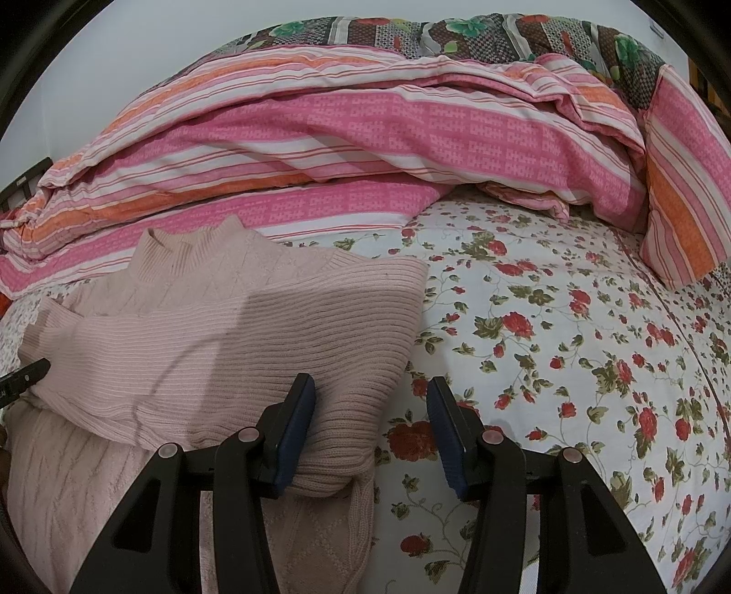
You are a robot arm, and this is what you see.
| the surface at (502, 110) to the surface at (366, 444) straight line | 29.9 centimetres |
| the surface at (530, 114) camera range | 19.7 centimetres |
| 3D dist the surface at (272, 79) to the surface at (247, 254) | 18.9 centimetres |
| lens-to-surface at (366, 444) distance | 9.4 centimetres |
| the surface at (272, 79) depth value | 19.9 centimetres |
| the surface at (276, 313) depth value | 13.9 centimetres |
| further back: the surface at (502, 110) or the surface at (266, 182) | The surface at (266, 182) |
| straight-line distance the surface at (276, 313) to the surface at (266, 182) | 20.6 centimetres |
